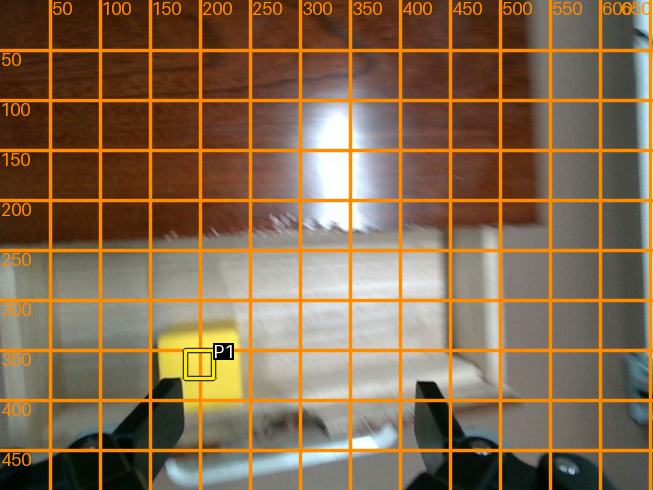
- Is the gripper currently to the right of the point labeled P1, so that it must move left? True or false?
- true
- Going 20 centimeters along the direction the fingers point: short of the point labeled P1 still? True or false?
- false
